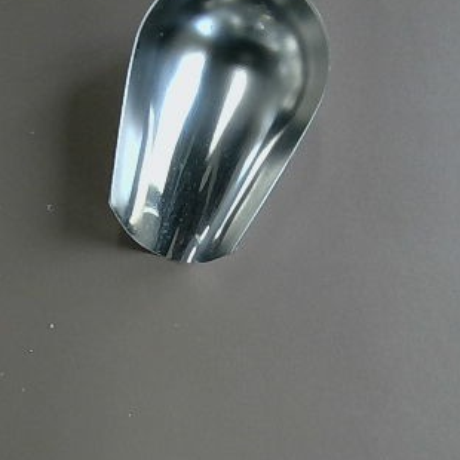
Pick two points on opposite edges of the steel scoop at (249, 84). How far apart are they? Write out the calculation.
Physical size ≈ 9.5 cm
Endpoints: (131, 61), (319, 99)
Apparent size = √((319 - 131)² + (99 - 61)²) = 192 px
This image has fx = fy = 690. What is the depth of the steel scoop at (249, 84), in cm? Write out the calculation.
Depth = focal length × physical size / apparent size = 690 × 9.5 / 192 = 34.1 cm
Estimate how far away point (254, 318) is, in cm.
36.2
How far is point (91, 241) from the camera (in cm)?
36.7
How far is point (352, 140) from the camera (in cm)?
37.5
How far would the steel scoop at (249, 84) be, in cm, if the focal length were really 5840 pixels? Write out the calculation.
Depth = focal length × physical size / apparent size = 5840 × 9.5 / 192 = 289.0 cm
